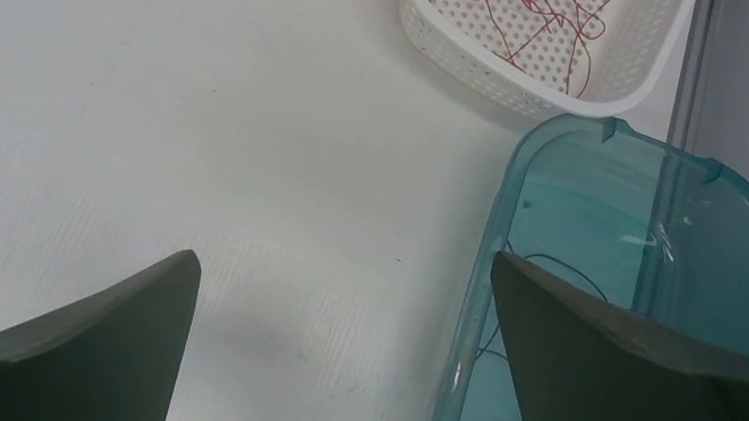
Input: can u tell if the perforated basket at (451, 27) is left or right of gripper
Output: I'm going with right.
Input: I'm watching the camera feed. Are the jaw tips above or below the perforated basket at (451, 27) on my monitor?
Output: The jaw tips appear below the perforated basket at (451, 27) in the shot.
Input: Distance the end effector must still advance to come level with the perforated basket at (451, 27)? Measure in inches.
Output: 11 in ahead.
